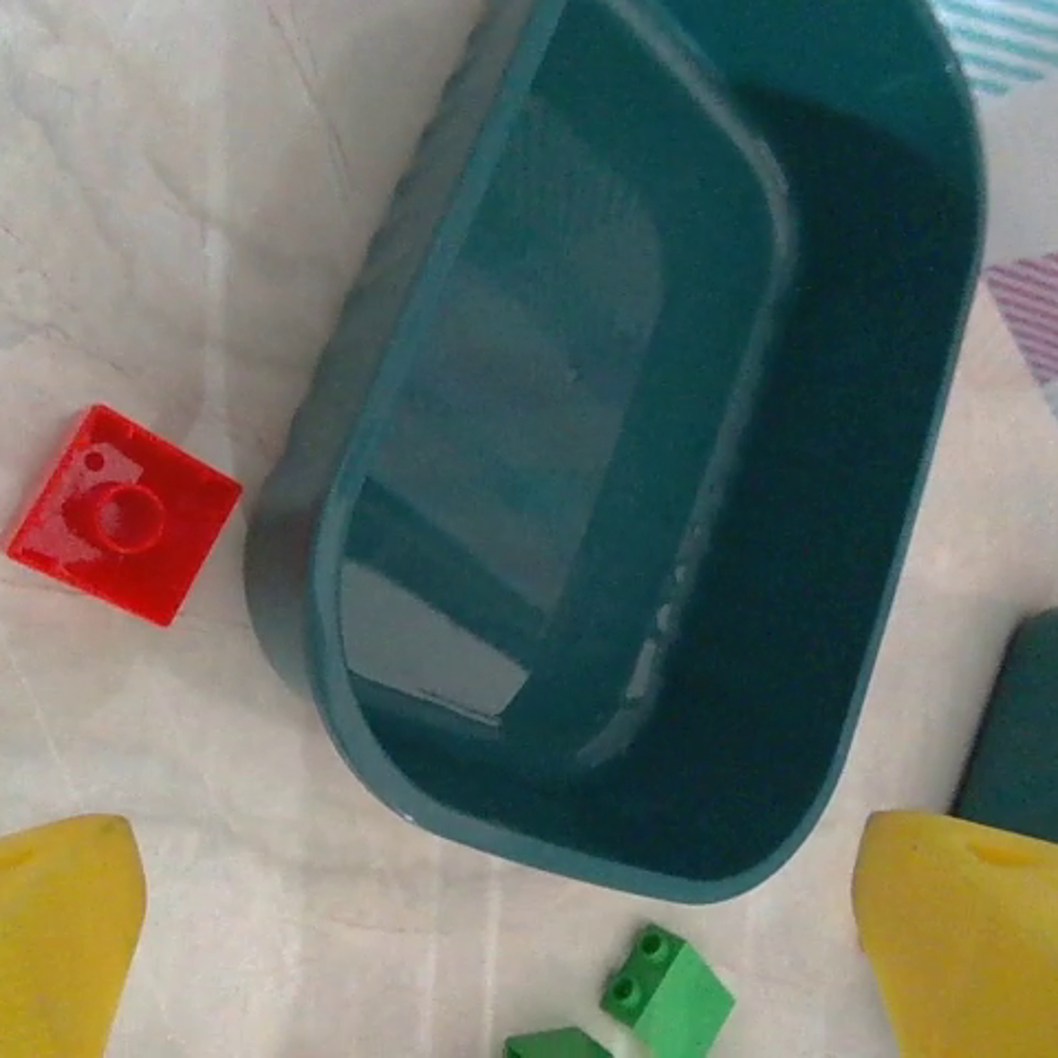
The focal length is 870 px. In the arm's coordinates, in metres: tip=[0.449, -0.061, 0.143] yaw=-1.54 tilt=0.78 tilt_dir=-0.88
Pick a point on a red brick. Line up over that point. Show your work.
Red brick: at (124, 512)
Where the gripper would land: (152, 691)
Error right in the image ≈ -0.010 m
Error up in the image ≈ 0.038 m
Image right, in the arm's axes = (cos(yaw), sin(yaw)) = (cos(-1.54), sin(-1.54)) = (0.031, -1.000)
Image up, in the arm's axes = (-sin(yaw), cos(yaw)) = (1.000, 0.031)
Move = error right · image right + error up · image up = -0.010 · (0.031, -1.000) + 0.038 · (1.000, 0.031) = (0.038, 0.011) m
Goal = tip + move = (0.449, -0.061) + (0.038, 0.011) = (0.487, -0.050) m
Distance to move = √(0.038² + 0.011²) = 0.040 m
Lined up to begin with (within 0.02 m)? 0.040 ≥ 0.02, so no
